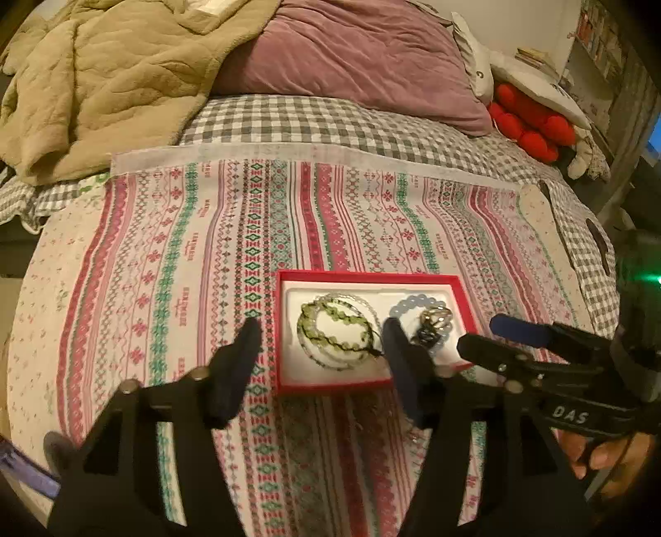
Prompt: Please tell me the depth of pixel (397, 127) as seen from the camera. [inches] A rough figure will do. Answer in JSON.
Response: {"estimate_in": 17}

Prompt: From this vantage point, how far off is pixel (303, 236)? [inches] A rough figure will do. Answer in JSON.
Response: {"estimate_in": 11}

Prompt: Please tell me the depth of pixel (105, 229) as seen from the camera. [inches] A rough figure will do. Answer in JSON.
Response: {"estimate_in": 10}

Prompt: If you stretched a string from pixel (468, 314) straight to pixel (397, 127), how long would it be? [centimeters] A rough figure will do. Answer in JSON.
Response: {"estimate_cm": 39}

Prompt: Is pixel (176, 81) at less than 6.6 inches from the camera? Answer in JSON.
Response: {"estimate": false}

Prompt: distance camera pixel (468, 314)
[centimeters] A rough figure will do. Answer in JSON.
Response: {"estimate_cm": 21}

